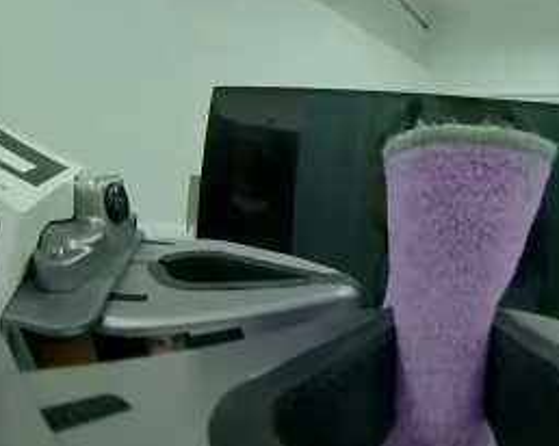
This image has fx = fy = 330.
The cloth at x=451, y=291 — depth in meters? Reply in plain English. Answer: About 0.09 metres.
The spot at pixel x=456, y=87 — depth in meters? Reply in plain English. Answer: About 3.15 metres.
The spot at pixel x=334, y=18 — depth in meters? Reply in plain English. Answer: About 2.77 metres.
